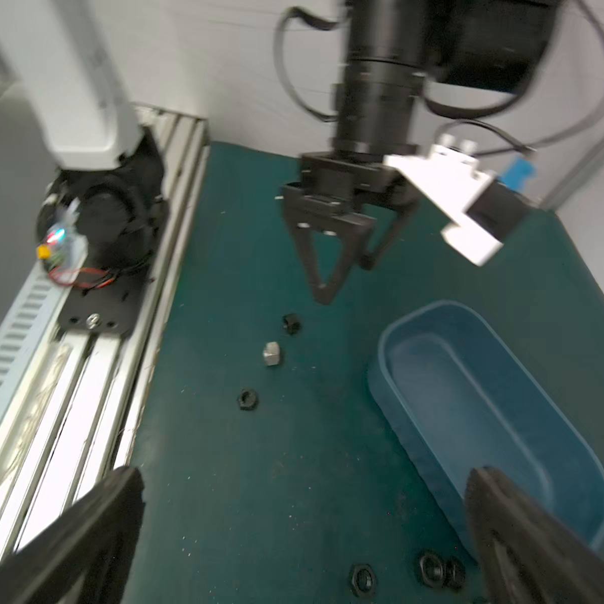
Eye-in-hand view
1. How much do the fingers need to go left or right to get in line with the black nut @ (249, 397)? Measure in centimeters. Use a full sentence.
Compared with the fingertips, the black nut @ (249, 397) sits off to the side by 5.4 centimetres left.
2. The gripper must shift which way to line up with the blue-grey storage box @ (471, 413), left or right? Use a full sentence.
Relative to the end effector, the blue-grey storage box @ (471, 413) falls on the right.
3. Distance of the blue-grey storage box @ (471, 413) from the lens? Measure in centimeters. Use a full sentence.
The blue-grey storage box @ (471, 413) appears at a camera distance of 42.5 centimetres.
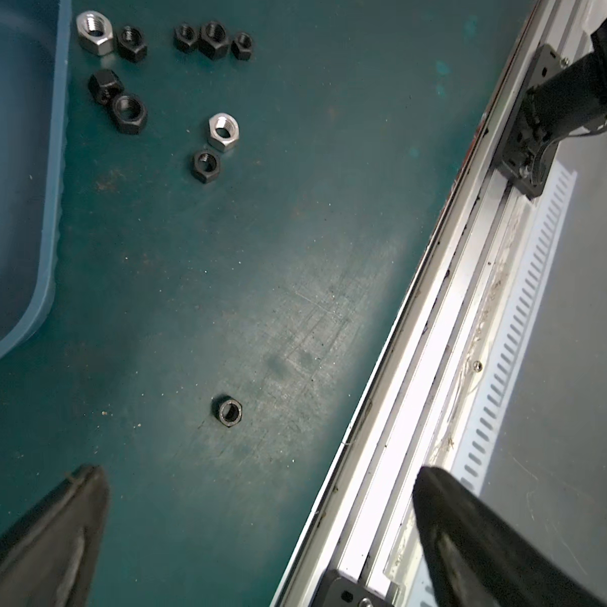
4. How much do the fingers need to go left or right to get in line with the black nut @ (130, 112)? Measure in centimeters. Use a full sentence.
Compared with the fingertips, the black nut @ (130, 112) sits off to the side by 9.8 centimetres left.
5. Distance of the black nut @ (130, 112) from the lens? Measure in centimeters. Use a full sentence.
The black nut @ (130, 112) appears at a camera distance of 25.5 centimetres.
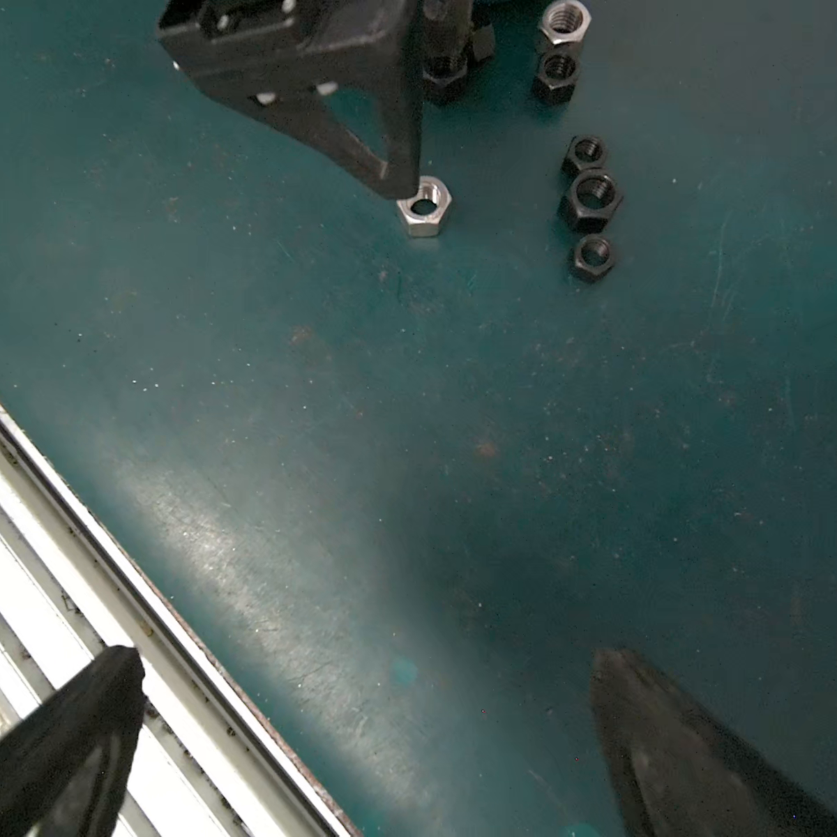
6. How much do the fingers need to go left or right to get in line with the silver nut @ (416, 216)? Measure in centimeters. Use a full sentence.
Compared with the fingertips, the silver nut @ (416, 216) sits off to the side by 2.8 centimetres right.
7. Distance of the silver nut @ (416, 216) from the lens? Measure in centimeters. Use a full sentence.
The silver nut @ (416, 216) appears at a camera distance of 23.5 centimetres.
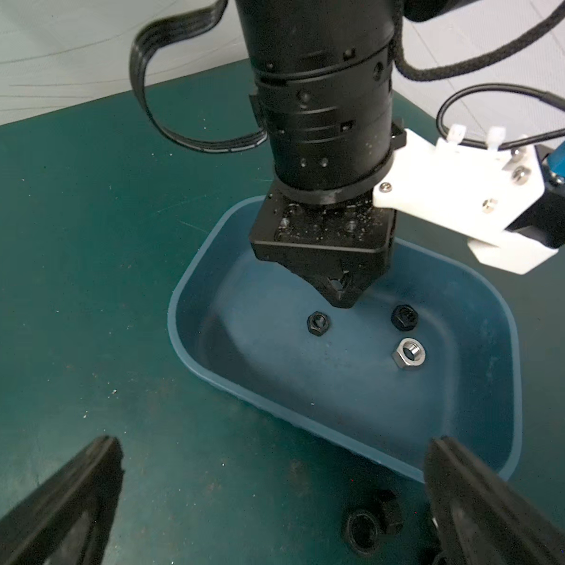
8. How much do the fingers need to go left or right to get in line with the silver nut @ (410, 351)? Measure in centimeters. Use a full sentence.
Compared with the fingertips, the silver nut @ (410, 351) sits off to the side by 12.9 centimetres right.
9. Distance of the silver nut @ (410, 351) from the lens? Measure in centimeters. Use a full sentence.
The silver nut @ (410, 351) appears at a camera distance of 28.8 centimetres.
